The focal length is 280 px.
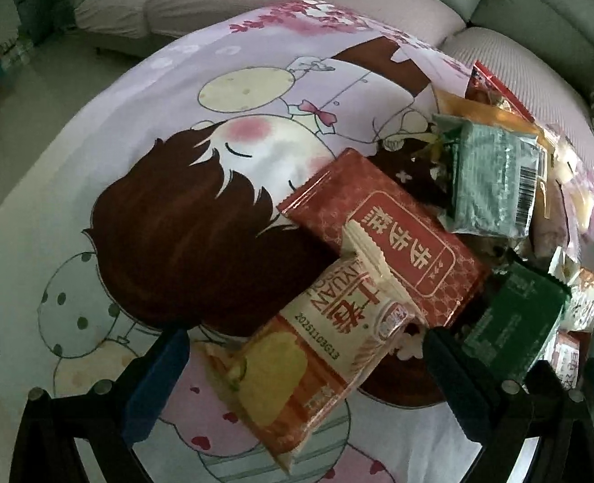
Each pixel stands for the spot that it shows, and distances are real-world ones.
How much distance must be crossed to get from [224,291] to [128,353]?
59mm

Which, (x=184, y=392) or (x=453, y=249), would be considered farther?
(x=453, y=249)

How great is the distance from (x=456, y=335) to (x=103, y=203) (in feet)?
0.715

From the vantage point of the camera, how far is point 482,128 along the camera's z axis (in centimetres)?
11.3

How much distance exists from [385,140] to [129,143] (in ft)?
0.575

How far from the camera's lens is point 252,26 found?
0.728 ft

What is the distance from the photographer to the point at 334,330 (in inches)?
3.76

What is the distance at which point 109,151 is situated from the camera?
0.500 feet

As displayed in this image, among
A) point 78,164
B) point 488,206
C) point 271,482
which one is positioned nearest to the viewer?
point 271,482

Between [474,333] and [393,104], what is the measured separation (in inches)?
6.64

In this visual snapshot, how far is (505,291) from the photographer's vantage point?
114mm

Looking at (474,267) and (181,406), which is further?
(474,267)

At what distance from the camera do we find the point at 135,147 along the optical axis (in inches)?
6.07

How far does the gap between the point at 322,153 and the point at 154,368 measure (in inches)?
5.67

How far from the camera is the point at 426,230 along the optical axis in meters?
0.138

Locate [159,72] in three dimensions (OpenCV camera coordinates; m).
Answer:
(-0.120, -0.148, 0.186)

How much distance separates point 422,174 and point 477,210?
56mm

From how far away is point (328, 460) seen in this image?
0.099 m

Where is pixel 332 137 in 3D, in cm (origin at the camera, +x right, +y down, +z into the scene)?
(2.3, -6.6, 16.7)

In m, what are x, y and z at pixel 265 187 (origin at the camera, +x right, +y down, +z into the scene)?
(-0.017, -0.030, 0.152)

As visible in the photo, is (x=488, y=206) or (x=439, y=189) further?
(x=439, y=189)

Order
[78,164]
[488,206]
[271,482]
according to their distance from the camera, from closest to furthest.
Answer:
1. [271,482]
2. [488,206]
3. [78,164]

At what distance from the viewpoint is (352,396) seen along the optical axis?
0.114 m
